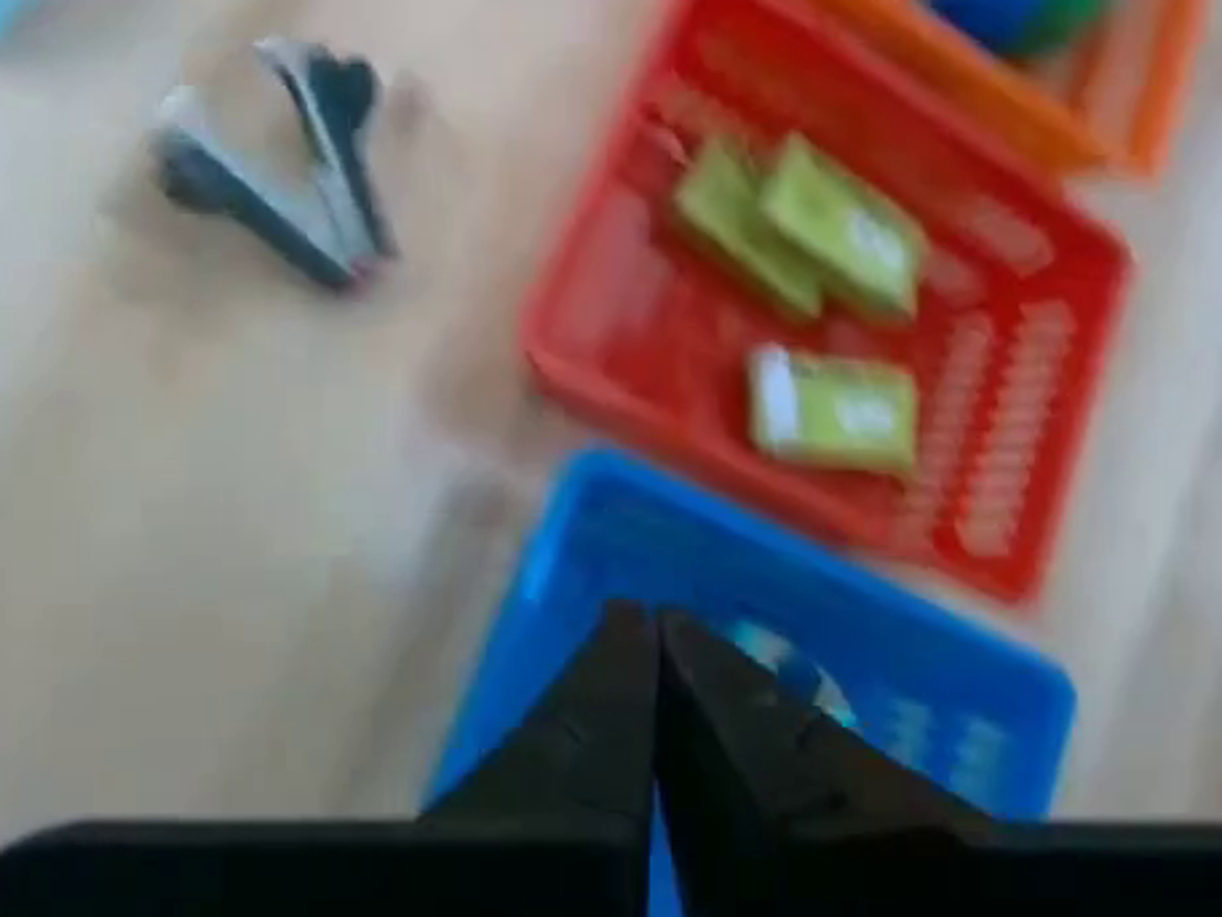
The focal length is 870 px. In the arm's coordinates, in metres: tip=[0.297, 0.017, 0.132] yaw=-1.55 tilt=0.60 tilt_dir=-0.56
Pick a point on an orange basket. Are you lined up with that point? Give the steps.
Orange basket: at (1103, 129)
Going straight down, the gripper lands at: (423, 628)
Offset right in the image ~ 0.222 m
Offset up in the image ~ 0.168 m
Image right, in the arm's axes = (cos(yaw), sin(yaw)) = (cos(-1.55), sin(-1.55)) = (0.021, -1.000)
Image up, in the arm's axes = (-sin(yaw), cos(yaw)) = (1.000, 0.021)
Move = offset right * image right + offset up * image up = 0.222 * (0.021, -1.000) + 0.168 * (1.000, 0.021) = (0.173, -0.218) m
Goal = tip + move = (0.297, 0.017) + (0.173, -0.218) = (0.470, -0.201) m
Length of the move = sqrt(0.173**2 + (-0.218)**2) = 0.278 m
Lined up (within 0.02 m)? 0.278 >= 0.02, so no
